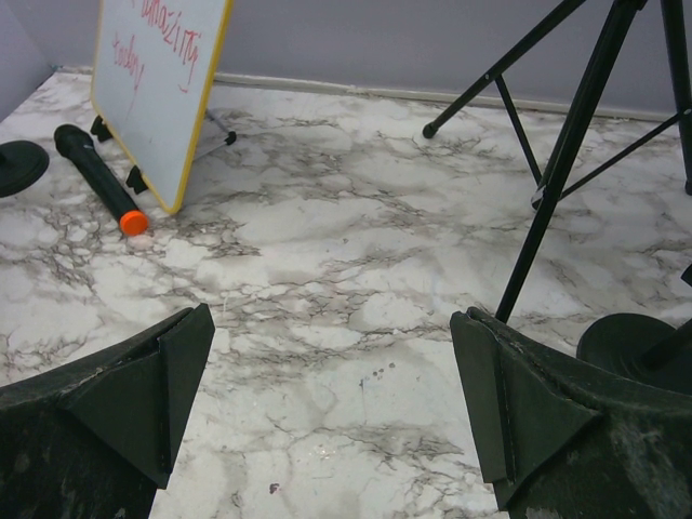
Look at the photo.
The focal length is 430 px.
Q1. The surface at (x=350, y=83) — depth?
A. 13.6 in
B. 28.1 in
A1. B

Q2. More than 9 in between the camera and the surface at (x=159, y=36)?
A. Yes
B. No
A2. A

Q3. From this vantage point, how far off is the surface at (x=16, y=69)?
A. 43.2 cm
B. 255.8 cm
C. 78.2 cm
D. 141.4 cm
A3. C

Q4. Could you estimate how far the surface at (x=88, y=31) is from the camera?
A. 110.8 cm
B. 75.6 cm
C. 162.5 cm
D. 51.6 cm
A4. B

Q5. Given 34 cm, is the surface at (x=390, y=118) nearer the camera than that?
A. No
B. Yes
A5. A

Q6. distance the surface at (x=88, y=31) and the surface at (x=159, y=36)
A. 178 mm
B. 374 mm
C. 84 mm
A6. B

